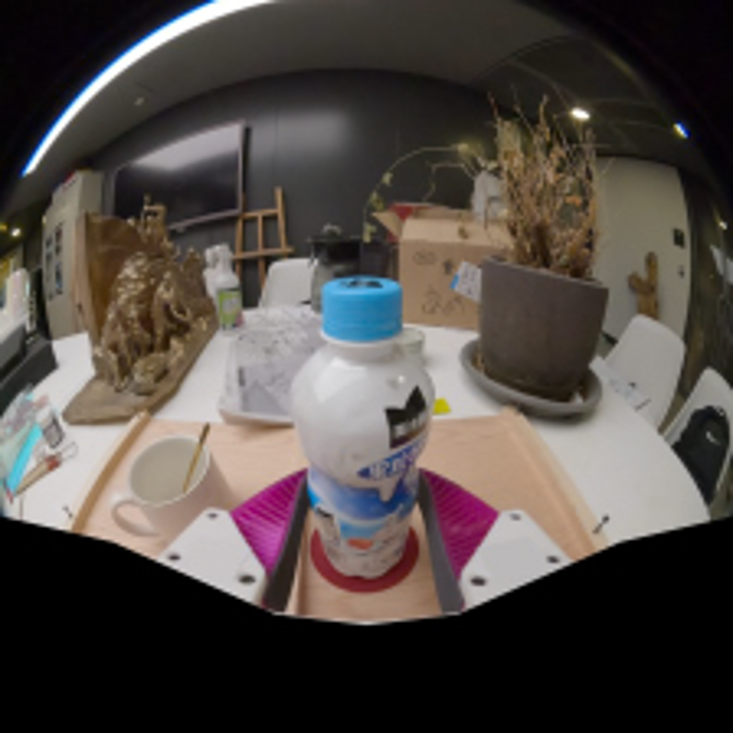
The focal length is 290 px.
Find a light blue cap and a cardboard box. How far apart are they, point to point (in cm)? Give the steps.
Light blue cap: pixel (361, 309), depth ≈ 9.5 cm
Cardboard box: pixel (433, 243), depth ≈ 62.0 cm
Offset in the image plane ≈ 30.9 cm
Depth offset = 62.0 − 9.5 = 52.5 cm
Distance = √(offset in the image plane² + depth offset²) = √(30.9² + 52.5²) = 60.9 cm
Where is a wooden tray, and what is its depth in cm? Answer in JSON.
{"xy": [499, 459], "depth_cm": 29.1}
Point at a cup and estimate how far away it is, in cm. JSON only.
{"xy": [155, 476], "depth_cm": 19.0}
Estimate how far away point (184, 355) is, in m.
0.47
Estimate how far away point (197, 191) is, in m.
1.71
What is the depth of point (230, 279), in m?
0.62
